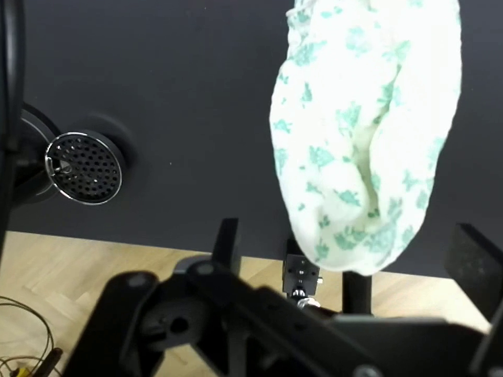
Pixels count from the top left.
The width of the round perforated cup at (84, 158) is 92 mm.
